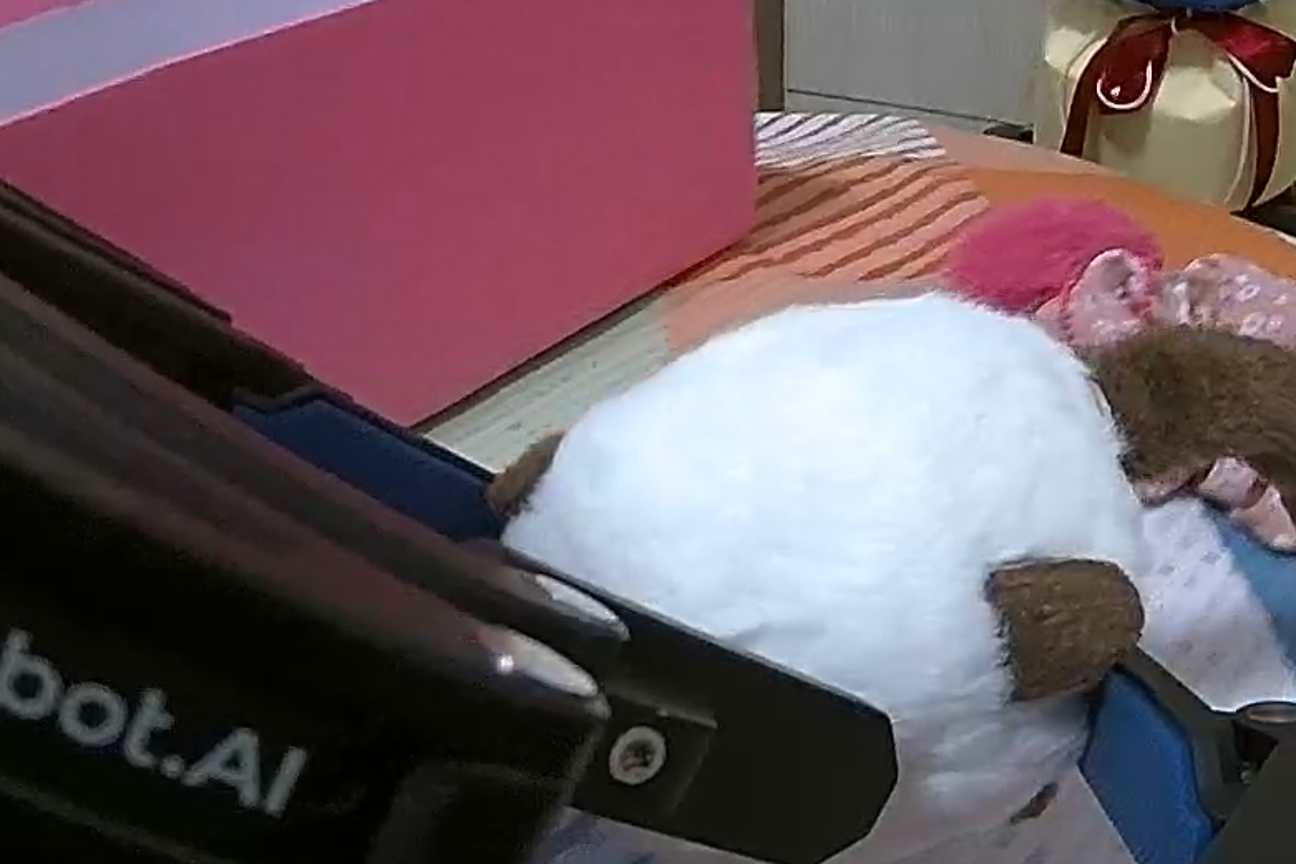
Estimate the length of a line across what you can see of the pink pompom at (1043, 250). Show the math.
Actual size ≈ 5.5 cm
Edges: (952, 284), (1134, 218)
Size in pixels = sqrt((1134 - 952)^2 + (284 - 218)^2) = 194 px
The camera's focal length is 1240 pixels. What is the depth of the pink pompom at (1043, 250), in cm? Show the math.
Distance from the camera = focal length * actual size / size in pixels = 1240 * 5.5 / 194 = 35.2 cm
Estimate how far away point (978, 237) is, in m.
0.349
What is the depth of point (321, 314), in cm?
26.9
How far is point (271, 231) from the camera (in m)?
0.251
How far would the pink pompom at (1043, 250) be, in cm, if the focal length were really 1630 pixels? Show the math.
Distance from the camera = focal length * actual size / size in pixels = 1630 * 5.5 / 194 = 46.2 cm
